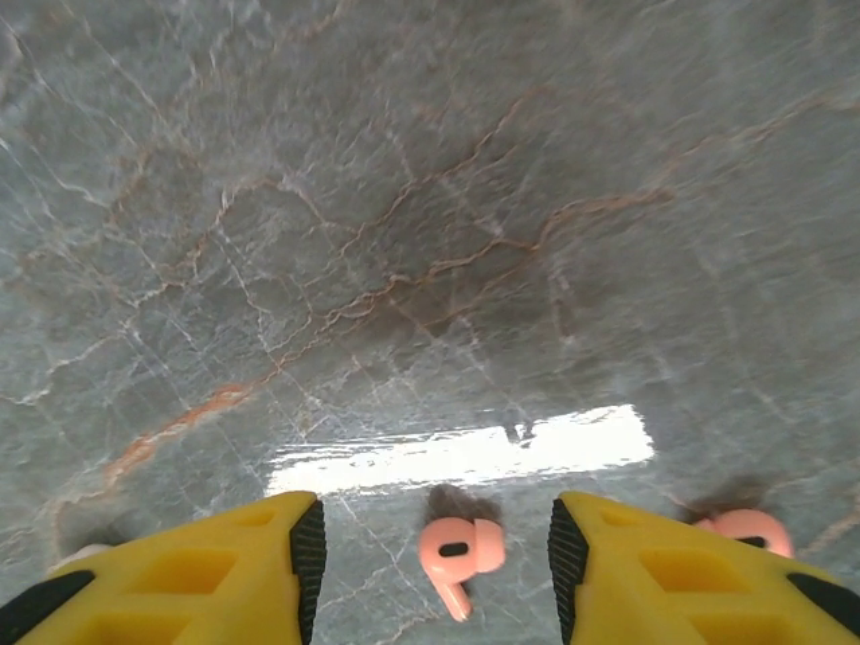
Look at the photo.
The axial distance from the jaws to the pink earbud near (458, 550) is 2 cm.
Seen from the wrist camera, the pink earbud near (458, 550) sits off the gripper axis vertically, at 3 cm down.
